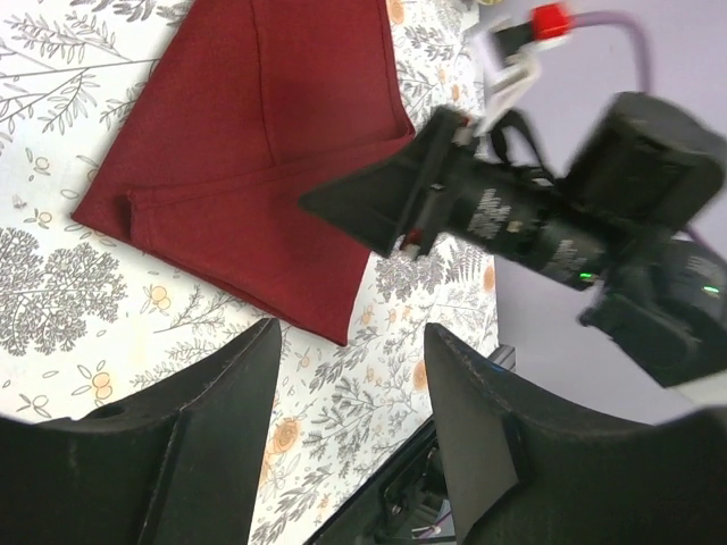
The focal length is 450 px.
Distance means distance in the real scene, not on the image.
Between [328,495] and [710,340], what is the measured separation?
13.42 inches

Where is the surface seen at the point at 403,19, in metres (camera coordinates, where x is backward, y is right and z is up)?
(-0.468, 0.052, 0.272)

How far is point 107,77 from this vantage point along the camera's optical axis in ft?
0.83

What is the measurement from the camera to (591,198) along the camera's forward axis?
0.25 m

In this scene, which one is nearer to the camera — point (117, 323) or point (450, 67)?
point (117, 323)

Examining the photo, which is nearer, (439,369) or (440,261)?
(439,369)

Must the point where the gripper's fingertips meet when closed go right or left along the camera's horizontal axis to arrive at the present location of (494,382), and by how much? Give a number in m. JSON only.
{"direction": "right", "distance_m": 0.030}

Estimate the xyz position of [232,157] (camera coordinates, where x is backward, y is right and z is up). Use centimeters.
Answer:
(-32.3, -8.9, 8.7)

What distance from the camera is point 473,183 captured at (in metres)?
0.28

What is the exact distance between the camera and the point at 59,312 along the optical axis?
245 mm

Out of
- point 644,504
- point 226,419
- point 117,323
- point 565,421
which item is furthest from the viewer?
point 117,323

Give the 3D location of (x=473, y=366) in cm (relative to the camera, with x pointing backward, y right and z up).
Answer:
(-10.1, 2.7, -2.0)

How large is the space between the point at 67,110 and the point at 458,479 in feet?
0.87

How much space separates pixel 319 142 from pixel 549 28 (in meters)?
0.20

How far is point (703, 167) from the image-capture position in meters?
0.22

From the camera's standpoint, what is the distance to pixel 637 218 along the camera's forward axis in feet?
0.81

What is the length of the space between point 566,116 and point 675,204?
43.8cm

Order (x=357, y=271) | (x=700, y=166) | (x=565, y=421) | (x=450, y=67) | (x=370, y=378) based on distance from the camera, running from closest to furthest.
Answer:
(x=565, y=421) < (x=700, y=166) < (x=357, y=271) < (x=370, y=378) < (x=450, y=67)

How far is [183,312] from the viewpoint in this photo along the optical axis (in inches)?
11.90

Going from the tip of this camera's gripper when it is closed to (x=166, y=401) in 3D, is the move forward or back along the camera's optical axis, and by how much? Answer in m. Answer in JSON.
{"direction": "back", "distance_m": 0.070}

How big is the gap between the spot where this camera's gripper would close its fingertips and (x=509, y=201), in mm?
172

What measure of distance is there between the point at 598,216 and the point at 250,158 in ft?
0.79

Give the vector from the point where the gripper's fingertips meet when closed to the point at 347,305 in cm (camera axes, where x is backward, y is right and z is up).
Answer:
(-26.8, -0.6, -0.9)

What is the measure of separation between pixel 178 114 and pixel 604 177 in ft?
0.85

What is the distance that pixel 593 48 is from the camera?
1.875ft

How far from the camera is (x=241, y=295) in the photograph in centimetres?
32.9
